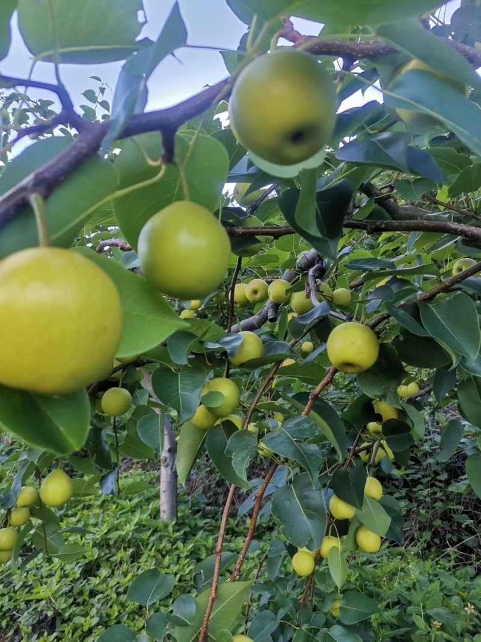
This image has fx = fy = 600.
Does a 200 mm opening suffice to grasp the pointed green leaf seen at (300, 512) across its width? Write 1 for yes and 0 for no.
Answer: 1
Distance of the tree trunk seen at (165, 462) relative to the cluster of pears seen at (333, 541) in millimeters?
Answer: 1578
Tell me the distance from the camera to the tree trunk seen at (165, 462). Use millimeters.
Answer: 2773
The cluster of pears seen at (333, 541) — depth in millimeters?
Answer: 1302
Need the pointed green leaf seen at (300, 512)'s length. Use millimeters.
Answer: 132
